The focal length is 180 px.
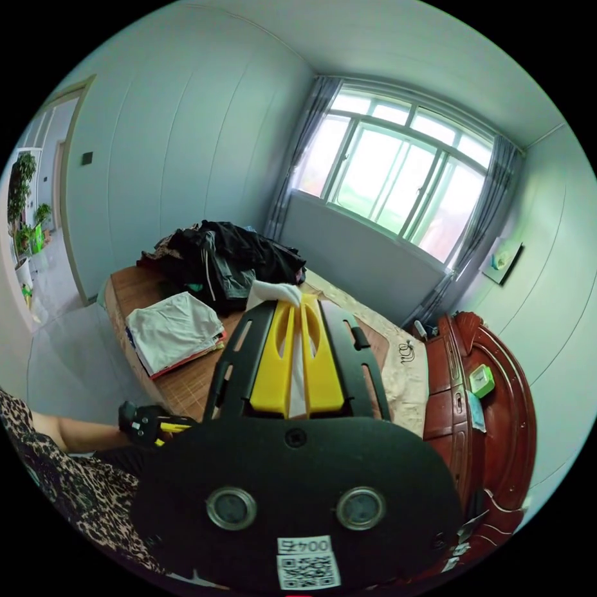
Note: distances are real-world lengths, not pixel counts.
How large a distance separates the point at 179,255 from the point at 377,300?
2.60 m

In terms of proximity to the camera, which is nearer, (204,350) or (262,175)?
(204,350)

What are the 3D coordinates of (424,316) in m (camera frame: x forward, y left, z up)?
(2.199, -1.793, -0.241)

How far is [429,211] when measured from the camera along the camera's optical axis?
6.434ft

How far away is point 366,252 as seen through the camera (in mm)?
2506

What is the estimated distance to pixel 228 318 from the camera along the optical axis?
1.19 meters

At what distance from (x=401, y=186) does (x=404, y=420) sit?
2821 mm

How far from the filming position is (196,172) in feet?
5.61

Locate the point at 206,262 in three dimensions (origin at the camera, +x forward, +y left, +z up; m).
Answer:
(1.198, 0.663, 0.266)

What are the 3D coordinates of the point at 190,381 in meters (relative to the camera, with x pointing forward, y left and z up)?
(0.751, 0.541, -0.412)

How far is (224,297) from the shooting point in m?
1.15

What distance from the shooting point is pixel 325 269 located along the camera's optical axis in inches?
116.21

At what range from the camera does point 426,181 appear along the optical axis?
1785mm

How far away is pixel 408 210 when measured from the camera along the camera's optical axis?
214.6 cm

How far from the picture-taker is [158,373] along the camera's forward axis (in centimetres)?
61.9

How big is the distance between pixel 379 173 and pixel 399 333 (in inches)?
91.95

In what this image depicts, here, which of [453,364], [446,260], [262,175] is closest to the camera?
[453,364]

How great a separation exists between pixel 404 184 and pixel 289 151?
76.01 inches

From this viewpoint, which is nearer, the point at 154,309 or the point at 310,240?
the point at 154,309

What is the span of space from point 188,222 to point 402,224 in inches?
117.84

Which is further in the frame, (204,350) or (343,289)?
(343,289)

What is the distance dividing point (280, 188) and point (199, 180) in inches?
56.73

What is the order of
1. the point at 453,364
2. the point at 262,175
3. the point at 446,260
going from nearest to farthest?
the point at 453,364, the point at 446,260, the point at 262,175
